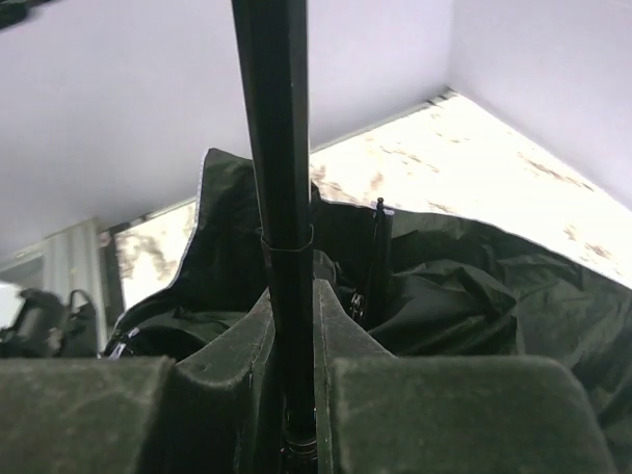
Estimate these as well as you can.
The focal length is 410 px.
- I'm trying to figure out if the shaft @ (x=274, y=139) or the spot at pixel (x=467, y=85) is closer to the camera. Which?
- The shaft @ (x=274, y=139).
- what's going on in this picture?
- a black pole stands upright in front of loose, folded black fabric that looks like a partly open umbrella, on a pale mottled surface with plain light walls behind it.
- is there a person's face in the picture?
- no, there's no face in view.
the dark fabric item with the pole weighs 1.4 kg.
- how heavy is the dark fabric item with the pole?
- it weighs 1.4 kg.
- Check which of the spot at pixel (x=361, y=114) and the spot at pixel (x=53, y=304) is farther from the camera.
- The spot at pixel (x=361, y=114).
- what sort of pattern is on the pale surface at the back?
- brownish marbled blotches
